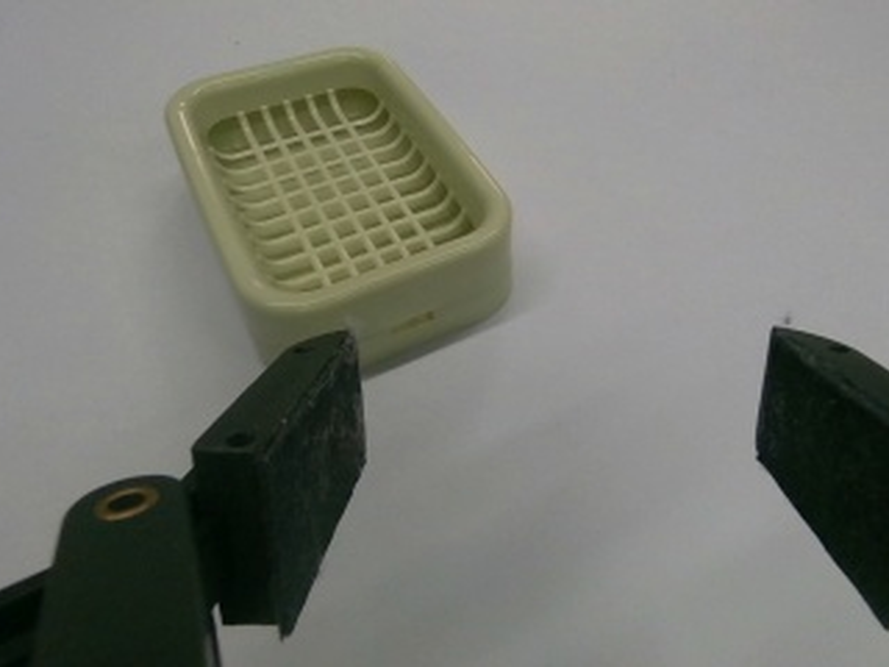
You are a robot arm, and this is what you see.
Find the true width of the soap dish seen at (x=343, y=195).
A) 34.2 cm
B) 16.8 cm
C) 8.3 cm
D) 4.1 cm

C) 8.3 cm

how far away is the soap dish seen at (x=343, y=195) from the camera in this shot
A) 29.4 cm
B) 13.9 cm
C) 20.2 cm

C) 20.2 cm

